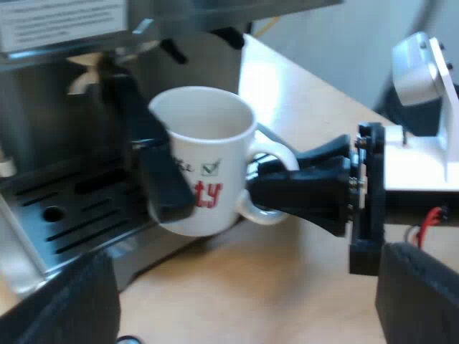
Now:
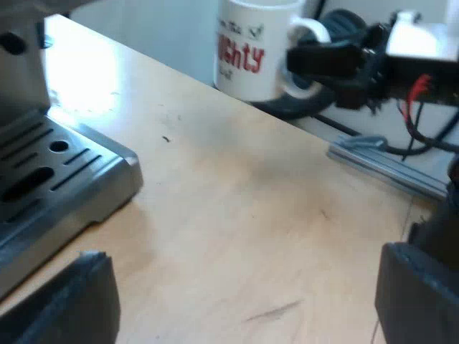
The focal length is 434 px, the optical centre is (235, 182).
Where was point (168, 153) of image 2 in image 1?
hidden
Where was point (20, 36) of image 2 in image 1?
[240, 35]
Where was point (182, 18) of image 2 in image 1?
[349, 54]
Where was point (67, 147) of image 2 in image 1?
hidden
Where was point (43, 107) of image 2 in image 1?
hidden
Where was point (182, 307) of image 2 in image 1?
[326, 305]
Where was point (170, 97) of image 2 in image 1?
[335, 118]
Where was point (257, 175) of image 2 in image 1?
hidden
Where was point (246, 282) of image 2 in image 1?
hidden
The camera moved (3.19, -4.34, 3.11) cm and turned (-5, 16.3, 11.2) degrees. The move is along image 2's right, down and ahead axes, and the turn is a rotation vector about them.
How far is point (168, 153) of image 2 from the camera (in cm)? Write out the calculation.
Match in image 1: hidden, so can't triangulate
Estimated depth ≈ 56.1 cm
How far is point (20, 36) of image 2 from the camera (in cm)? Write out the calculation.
Match in image 1: (240, 35)
Lens distortion: small
Corrected for the turn = (240, 35) rotated by (5, -16.3, -11.2) degrees = (76, -2)
Parallax in x = 76 - 20 = 56 px
Pixels from centre = 76 - 235 = -159 px
Depth = (focal length × move right - pixels from centre × move ahead) / parallax = (434 × 3.19 - (-159) × 3.11) / 56 = (1384.46 - (-494.49)) / 56 = 1878.95 / 56 = 33.6 cm
